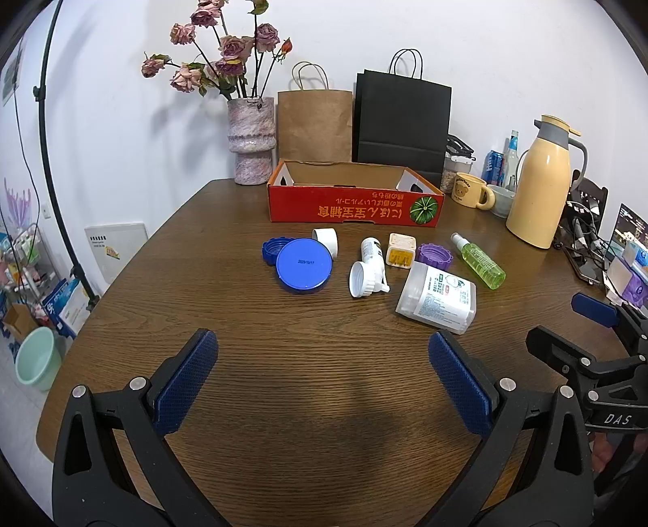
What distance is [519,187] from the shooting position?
1.436 feet

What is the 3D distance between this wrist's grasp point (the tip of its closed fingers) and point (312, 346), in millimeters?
108

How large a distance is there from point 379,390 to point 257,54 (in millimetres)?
741

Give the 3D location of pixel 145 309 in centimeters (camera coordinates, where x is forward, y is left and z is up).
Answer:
(24.3, 21.4, -6.4)

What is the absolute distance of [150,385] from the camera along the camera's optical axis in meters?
0.059

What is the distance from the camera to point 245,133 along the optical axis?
1.765 ft

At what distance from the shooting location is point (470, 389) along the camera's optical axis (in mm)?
65

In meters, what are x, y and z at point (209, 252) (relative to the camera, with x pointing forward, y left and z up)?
(0.354, 0.171, 0.006)

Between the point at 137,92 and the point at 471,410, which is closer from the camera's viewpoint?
the point at 471,410

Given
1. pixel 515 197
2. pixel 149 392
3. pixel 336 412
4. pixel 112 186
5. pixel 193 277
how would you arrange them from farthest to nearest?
1. pixel 112 186
2. pixel 515 197
3. pixel 193 277
4. pixel 336 412
5. pixel 149 392

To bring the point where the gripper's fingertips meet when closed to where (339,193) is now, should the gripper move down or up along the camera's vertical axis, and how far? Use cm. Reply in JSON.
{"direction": "up", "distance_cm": 14.2}

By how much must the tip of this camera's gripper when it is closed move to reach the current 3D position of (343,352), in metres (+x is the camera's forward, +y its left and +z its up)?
(0.090, -0.020, -0.054)

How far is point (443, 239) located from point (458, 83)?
0.577m

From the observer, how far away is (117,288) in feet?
0.879

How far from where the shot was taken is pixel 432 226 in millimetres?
458

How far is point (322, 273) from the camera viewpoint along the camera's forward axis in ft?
0.919

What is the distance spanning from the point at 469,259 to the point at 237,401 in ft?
1.186

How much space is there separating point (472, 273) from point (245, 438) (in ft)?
1.187

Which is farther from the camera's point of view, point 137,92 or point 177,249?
point 137,92

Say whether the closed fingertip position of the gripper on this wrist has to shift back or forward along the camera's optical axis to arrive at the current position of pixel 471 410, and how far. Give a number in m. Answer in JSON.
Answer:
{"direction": "back", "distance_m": 0.070}

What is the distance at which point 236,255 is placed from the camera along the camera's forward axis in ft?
1.147

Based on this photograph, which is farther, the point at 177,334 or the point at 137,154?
the point at 137,154

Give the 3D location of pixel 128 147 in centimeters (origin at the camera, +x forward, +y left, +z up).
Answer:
(61.3, 67.8, 38.2)

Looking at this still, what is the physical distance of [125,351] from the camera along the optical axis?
0.621ft

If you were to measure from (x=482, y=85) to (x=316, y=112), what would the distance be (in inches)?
22.93

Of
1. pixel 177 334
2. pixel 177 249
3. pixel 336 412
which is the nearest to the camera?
pixel 336 412

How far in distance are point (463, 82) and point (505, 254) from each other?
58.7 cm
